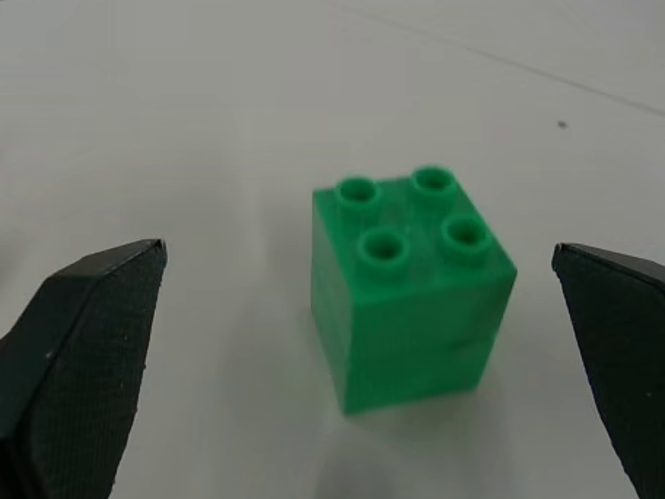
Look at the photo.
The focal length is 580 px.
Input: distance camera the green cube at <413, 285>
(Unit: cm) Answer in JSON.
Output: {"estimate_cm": 11.0}
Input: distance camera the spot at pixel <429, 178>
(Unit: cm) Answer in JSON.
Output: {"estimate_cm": 12.9}
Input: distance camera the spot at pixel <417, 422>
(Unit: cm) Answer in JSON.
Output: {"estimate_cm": 12.8}
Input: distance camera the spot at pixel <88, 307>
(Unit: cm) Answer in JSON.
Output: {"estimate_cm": 7.0}
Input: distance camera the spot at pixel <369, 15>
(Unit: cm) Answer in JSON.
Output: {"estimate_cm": 29.1}
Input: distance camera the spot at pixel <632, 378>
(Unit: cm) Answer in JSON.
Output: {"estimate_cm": 8.1}
